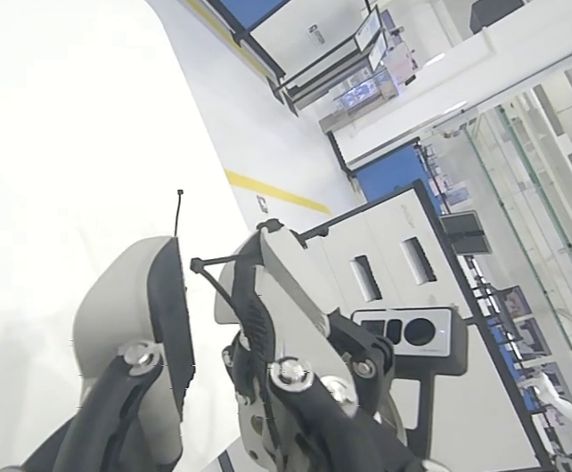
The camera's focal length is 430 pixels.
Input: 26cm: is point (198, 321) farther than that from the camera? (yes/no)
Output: Yes
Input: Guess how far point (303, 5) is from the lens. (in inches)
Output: 124.4in
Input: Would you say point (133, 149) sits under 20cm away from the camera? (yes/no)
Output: No
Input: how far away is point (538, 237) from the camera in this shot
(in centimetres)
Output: 445.8cm
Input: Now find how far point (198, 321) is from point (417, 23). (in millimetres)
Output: 4849mm
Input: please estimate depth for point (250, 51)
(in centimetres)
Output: 332.7cm
